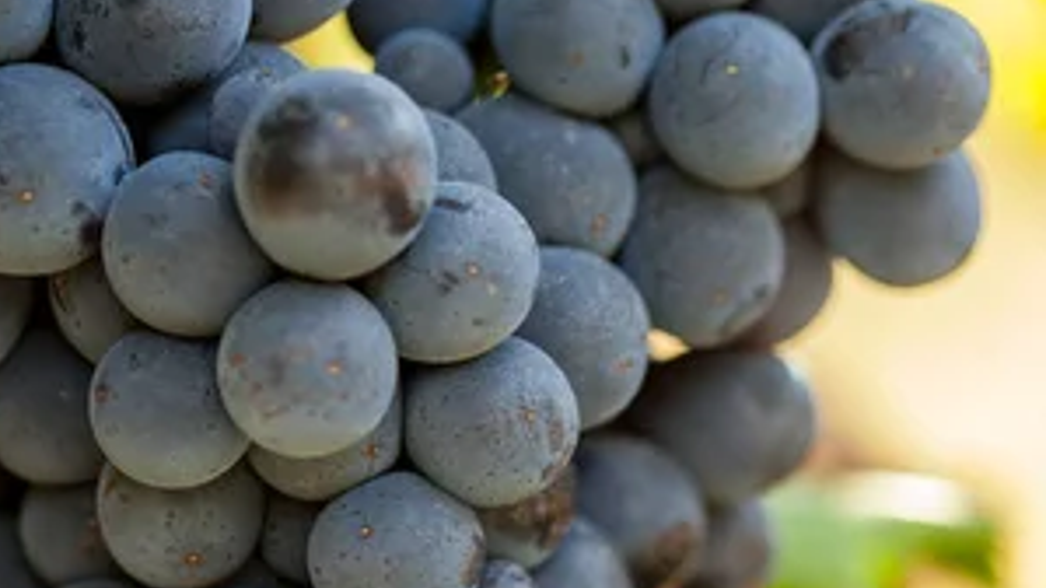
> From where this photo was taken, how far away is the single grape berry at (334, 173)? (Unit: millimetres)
About 224 millimetres.
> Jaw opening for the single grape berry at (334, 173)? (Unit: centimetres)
About 1.4 centimetres.
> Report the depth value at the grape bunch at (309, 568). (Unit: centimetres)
About 24.5 centimetres.
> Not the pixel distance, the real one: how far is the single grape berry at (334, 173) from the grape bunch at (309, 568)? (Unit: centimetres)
About 3.3 centimetres.
